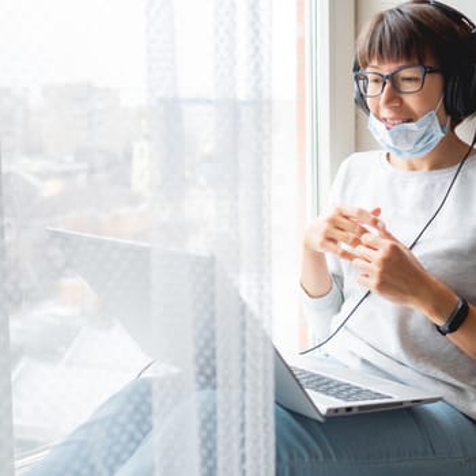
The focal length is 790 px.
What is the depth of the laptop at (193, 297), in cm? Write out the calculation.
Edge pixels: (48, 231), (436, 398)
Real size ~ 41.4 cm
Size in the image = sqrt((436 - 48)**2 + (398 - 231)**2) = 422 px
Distance from the camera = focal length * real size / size in the image = 790 * 41.4 / 422 = 77.5 cm
